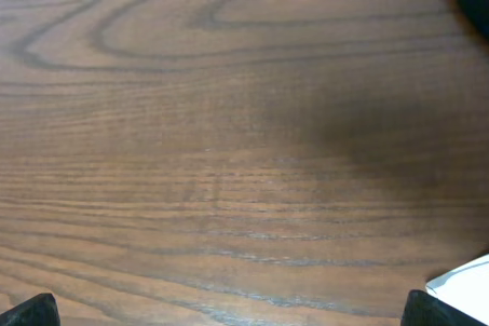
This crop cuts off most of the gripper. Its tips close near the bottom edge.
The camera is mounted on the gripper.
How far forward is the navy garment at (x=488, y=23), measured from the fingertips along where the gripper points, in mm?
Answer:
176 millimetres
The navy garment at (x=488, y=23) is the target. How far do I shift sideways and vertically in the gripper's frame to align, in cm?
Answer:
16.5 centimetres to the right, 7.8 centimetres up
